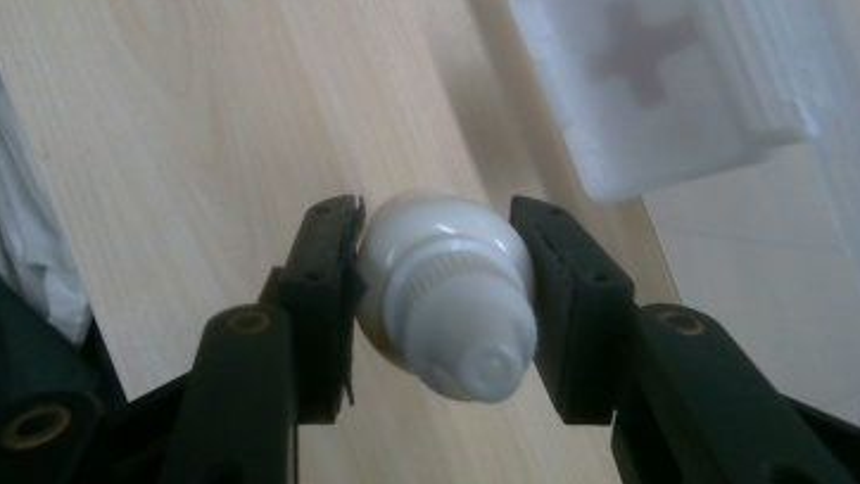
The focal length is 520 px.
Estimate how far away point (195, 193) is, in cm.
19.5
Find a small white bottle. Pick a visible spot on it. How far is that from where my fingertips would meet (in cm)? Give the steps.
Where the fingertips would meet: pixel (424, 241), depth ≈ 11.2 cm
Small white bottle: pixel (445, 316), depth ≈ 7.2 cm
Ahead = object depth − fingertip depth = 7.2 − 11.2 = -4.0 cm
Right of the fingertips ≈ 0.0 cm
Down from the fingertips ≈ 0.8 cm
Straight-line distance = √(ahead² + right² + down²) = √((-4.0)² + 0.0² + 0.8²) = 4.1 cm
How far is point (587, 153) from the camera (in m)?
0.143
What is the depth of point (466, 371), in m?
0.069
